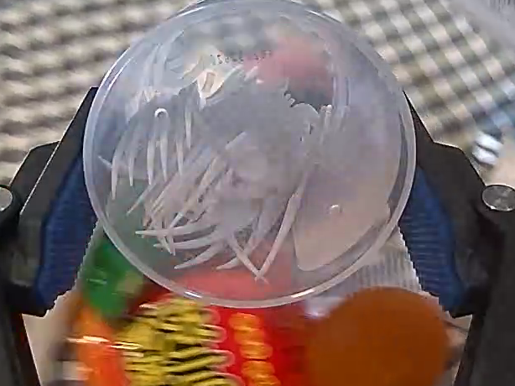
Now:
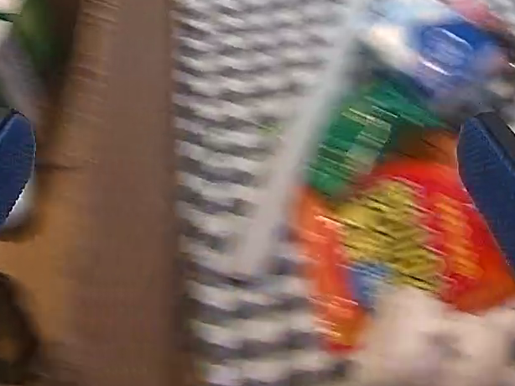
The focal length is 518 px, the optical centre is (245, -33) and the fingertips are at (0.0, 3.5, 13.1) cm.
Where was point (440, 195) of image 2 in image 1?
[237, 313]
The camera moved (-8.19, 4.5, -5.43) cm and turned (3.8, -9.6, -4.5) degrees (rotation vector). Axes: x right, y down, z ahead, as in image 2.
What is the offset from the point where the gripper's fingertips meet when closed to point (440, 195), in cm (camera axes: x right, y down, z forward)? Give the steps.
Same point in image 1: (237, 313)
Lens distortion: too large to triangulate
Depth by eye: about 22.6 cm
Right of the camera: about 9.7 cm
Down from the camera: about 11.3 cm
From the fingertips = (right, down, depth) - fingertips = (9.7, 11.3, 22.6) - (0.0, 3.5, 13.1) = (9.7, 7.8, 9.5) cm
Between the fingers? no
